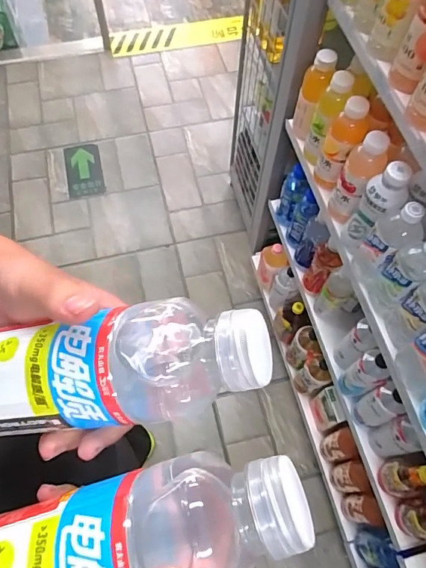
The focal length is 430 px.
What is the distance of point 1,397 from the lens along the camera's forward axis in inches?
9.06

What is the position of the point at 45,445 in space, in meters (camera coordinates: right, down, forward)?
(-0.092, 0.089, 0.236)

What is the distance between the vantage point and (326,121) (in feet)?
2.692

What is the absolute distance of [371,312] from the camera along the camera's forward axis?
2.690 feet

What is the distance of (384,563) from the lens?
996 mm

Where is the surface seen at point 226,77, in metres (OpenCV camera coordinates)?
(0.067, -1.008, 2.090)

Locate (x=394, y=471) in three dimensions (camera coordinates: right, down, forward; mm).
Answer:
(368, 382, 870)

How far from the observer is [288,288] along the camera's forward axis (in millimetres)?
1303

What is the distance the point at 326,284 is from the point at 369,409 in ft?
0.949

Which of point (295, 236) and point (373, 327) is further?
point (295, 236)

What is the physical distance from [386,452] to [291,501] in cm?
85.2

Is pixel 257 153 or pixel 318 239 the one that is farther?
pixel 257 153

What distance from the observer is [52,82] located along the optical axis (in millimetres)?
1969

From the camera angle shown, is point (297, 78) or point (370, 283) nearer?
point (370, 283)

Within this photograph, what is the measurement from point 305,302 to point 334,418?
1.037ft

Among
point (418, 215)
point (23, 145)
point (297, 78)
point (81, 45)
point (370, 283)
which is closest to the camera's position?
point (418, 215)

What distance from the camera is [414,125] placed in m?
0.616

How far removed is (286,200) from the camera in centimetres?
116.0

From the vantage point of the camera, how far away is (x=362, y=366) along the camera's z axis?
886 mm

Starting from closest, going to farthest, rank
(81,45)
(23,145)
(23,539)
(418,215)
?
(23,539), (418,215), (23,145), (81,45)

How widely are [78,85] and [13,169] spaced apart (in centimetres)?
53.7

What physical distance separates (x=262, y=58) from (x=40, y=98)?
126.0 cm

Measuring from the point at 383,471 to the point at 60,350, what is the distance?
2.898 feet
